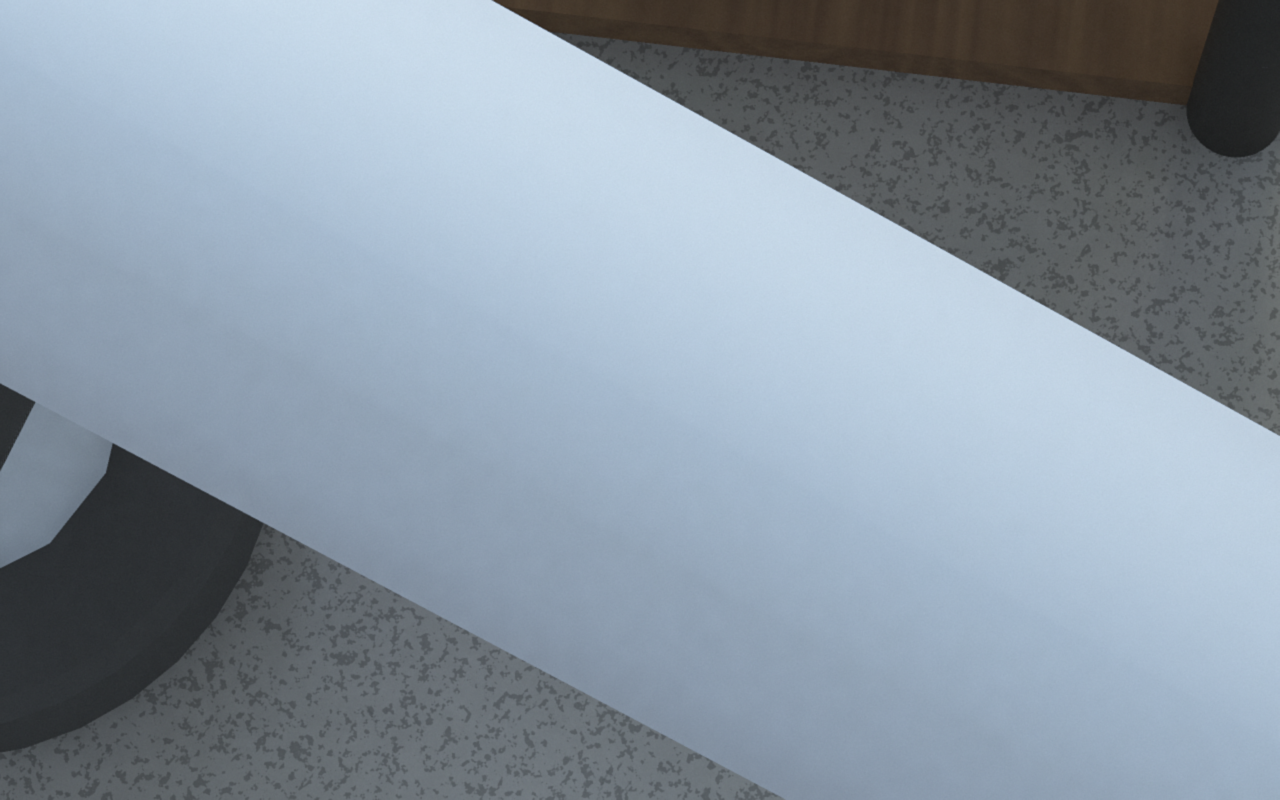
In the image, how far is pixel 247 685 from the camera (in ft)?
3.101

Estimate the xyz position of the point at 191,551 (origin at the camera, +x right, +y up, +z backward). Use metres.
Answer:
(-0.089, -0.030, -0.917)

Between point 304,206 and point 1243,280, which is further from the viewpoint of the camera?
point 1243,280

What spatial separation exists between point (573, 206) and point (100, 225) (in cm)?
6.2

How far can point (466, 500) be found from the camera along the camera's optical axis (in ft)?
2.032

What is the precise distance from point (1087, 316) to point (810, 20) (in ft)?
0.277

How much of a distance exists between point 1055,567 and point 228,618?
1.163 ft

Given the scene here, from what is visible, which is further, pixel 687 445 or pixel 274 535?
pixel 274 535

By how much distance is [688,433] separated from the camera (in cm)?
61.5

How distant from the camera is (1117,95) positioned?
0.974m

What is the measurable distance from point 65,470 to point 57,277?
0.288m

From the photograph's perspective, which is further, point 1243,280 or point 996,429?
point 1243,280

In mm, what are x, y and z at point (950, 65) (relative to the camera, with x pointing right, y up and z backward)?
(65, 70, -969)

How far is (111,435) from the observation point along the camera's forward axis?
633 millimetres

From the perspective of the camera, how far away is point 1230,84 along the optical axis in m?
0.932

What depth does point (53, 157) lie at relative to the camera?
603mm

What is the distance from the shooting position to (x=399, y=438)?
24.23 inches

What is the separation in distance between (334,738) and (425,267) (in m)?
0.346

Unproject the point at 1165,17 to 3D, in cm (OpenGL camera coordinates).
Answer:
(10.9, 8.0, -96.7)

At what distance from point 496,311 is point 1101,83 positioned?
380 mm

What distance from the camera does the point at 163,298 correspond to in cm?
60.9
